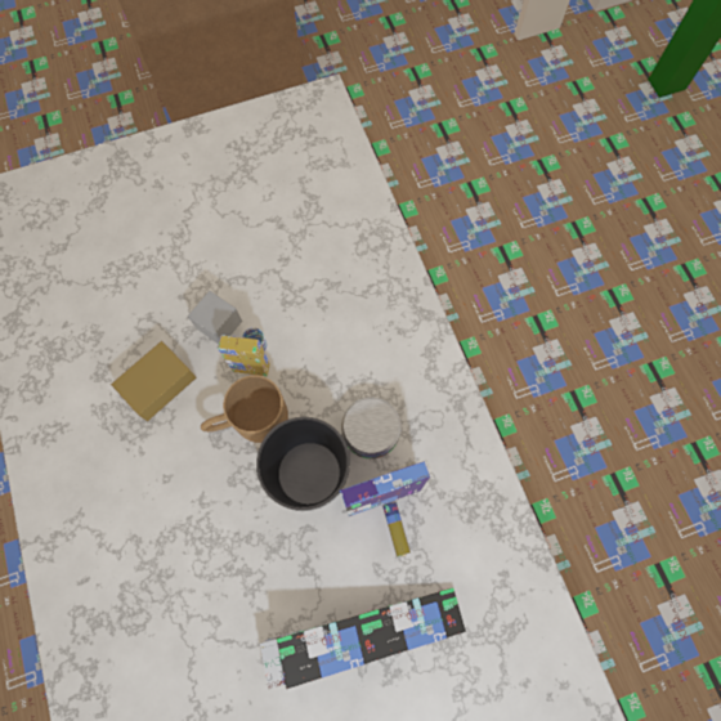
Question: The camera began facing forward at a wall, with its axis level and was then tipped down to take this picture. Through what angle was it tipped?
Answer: ~71°

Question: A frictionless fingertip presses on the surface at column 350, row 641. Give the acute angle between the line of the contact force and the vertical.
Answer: ~16°

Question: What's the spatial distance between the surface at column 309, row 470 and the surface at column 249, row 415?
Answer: ~0.12m

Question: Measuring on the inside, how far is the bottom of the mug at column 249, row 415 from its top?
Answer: ~0.07m

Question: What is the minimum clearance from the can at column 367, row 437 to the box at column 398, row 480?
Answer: ~0.04m

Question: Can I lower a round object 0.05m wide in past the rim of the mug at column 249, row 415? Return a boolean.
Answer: true

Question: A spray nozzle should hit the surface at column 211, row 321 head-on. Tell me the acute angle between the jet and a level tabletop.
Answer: ~89°

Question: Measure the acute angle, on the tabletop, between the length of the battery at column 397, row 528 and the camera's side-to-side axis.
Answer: ~75°

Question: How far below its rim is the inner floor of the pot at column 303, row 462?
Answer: ~0.09m

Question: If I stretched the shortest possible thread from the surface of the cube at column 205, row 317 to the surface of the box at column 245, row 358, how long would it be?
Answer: ~0.03m

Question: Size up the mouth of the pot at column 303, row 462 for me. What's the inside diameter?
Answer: ~0.11m

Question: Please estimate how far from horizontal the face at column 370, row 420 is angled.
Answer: ~0°

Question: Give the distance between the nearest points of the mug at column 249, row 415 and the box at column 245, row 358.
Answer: ~0.02m

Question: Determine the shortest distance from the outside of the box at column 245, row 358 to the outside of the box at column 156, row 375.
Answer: ~0.05m

